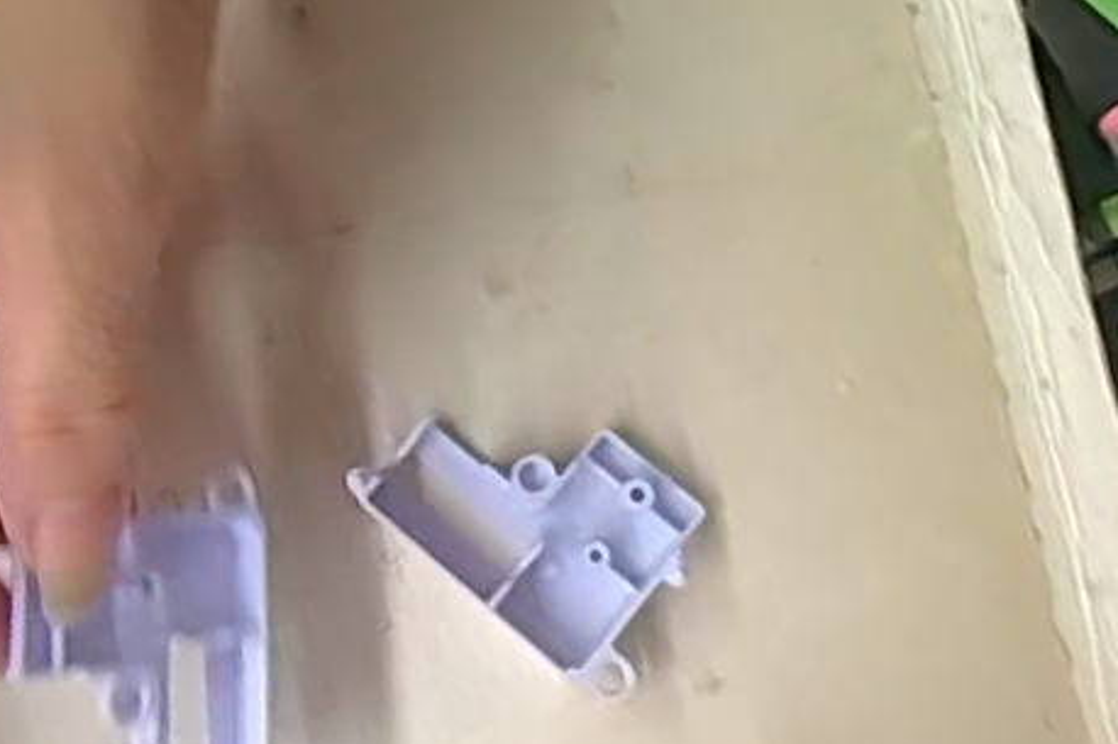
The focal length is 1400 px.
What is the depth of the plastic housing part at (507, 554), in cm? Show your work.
Endpoints: (359, 467), (627, 690)
True span ~ 5.7 cm
Span in pixels = sqrt((627 - 359)**2 + (690 - 467)**2) = 349 px
Depth = focal length * true span / span in pixels = 1400 * 5.7 / 349 = 22.9 cm
